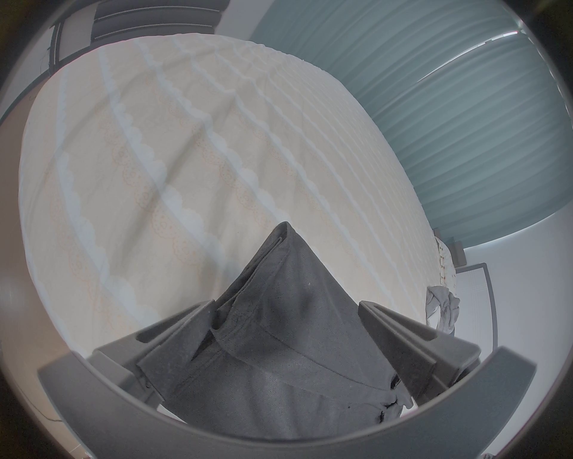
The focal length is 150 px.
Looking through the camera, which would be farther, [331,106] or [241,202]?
[331,106]

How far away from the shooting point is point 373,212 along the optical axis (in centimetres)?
31.0

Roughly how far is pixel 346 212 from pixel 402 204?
1.454ft

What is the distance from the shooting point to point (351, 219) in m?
0.25

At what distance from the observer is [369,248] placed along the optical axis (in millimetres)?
261

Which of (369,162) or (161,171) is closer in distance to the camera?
(161,171)

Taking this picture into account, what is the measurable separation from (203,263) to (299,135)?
0.24 m

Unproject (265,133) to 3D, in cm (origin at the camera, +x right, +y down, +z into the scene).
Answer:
(-2.8, -13.2, 19.2)

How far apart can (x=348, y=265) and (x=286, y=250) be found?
0.12 m

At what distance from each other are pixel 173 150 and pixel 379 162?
2.030 feet

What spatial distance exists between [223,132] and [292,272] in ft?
0.56

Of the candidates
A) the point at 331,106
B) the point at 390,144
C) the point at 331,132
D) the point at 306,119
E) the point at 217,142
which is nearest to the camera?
the point at 217,142

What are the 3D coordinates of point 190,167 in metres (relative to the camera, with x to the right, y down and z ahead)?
(-0.089, -0.059, 0.125)

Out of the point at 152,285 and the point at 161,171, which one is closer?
the point at 152,285

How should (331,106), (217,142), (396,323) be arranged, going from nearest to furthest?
(396,323) → (217,142) → (331,106)

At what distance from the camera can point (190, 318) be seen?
63mm

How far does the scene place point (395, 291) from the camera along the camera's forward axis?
28.6 cm

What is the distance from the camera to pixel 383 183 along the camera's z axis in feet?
1.39

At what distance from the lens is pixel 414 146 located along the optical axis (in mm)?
998

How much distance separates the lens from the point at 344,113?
45.7 centimetres

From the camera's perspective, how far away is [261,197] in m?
0.16

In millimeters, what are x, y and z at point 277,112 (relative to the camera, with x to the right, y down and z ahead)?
(-14, -199, 225)

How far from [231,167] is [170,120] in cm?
8.9
